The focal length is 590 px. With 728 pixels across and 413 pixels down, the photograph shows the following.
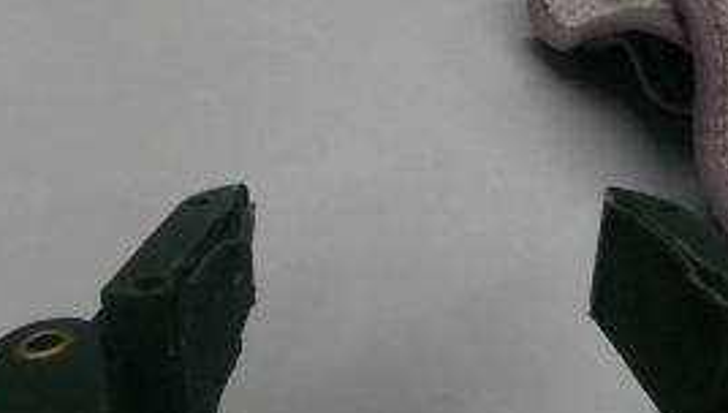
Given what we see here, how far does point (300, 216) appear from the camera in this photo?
0.18 metres

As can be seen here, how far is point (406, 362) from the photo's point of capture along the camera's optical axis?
0.483 ft

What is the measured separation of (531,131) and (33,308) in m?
0.16

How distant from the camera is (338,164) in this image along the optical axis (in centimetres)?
19.0

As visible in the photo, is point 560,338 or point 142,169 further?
point 142,169

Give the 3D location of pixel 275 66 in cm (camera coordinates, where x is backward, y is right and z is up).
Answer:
(-22.1, -3.3, 5.3)

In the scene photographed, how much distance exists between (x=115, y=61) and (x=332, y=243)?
0.383 ft

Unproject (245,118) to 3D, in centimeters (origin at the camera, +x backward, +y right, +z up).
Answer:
(-20.2, -4.0, 3.0)

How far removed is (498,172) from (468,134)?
0.75 inches

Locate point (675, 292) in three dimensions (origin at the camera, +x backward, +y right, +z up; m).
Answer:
(-0.078, 0.041, -0.011)

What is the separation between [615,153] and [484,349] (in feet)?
0.30

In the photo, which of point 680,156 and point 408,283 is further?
point 680,156

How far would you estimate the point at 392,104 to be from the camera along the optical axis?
0.21 m

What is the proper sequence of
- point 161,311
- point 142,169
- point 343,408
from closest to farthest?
point 161,311
point 343,408
point 142,169

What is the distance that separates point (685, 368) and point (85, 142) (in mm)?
180

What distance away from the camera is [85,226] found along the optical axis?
0.556 ft

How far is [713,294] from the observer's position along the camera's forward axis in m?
0.07

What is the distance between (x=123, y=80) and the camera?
21.2cm

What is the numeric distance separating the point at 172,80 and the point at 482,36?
0.12m

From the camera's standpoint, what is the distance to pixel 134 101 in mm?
205

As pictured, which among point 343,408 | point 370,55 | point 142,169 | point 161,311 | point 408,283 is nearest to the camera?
point 161,311

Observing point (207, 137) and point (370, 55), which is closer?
point (207, 137)

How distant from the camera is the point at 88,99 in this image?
0.20 meters
